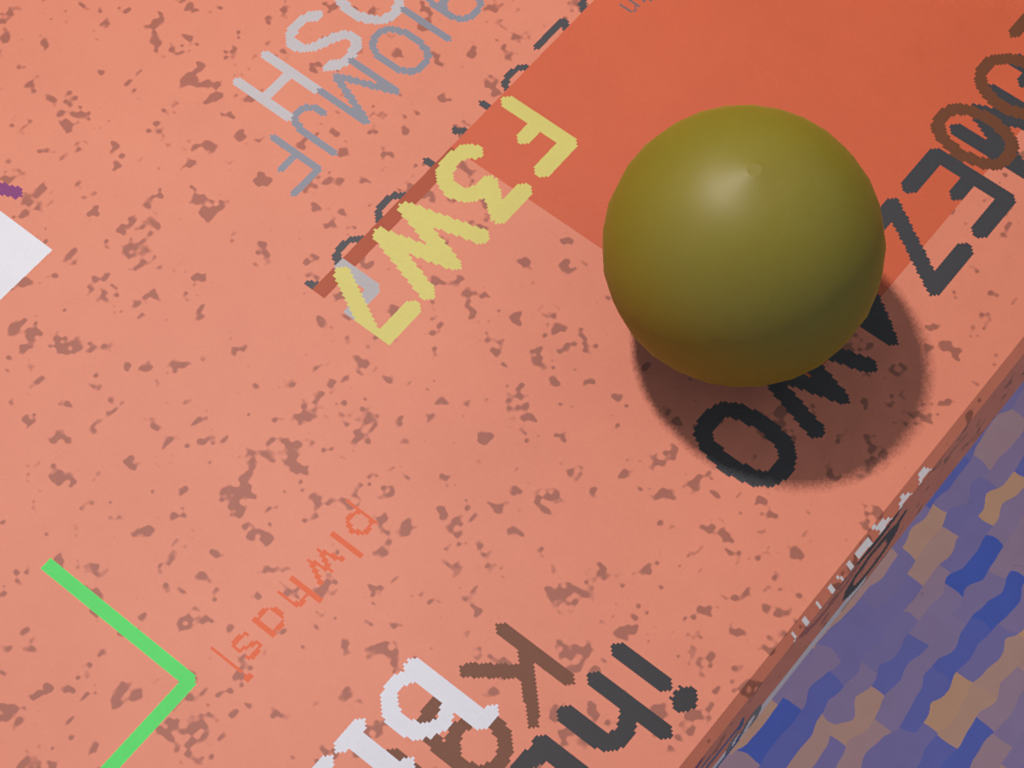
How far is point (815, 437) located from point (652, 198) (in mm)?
66

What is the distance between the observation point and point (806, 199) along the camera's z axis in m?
0.416

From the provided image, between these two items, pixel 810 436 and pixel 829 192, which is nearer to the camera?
pixel 829 192

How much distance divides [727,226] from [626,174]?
0.101 feet

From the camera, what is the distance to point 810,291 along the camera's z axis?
418 mm

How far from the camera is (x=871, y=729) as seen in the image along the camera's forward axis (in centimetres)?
115.3

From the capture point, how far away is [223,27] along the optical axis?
50.5 centimetres

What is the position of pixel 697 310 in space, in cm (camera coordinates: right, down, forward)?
(3.6, -1.4, 42.0)

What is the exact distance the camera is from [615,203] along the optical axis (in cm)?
43.5

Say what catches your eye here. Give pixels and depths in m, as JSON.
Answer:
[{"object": "ball", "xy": [743, 246], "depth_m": 0.414}]

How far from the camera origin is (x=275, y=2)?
19.98 inches

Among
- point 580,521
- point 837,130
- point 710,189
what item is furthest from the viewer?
point 837,130

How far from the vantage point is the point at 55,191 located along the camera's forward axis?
485 mm

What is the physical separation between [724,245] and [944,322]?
7.4 centimetres

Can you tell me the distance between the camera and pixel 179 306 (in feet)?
1.545

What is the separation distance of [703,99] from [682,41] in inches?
0.65

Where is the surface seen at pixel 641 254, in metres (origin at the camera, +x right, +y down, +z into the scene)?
(0.025, -0.025, 0.424)

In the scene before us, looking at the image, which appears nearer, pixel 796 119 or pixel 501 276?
pixel 796 119
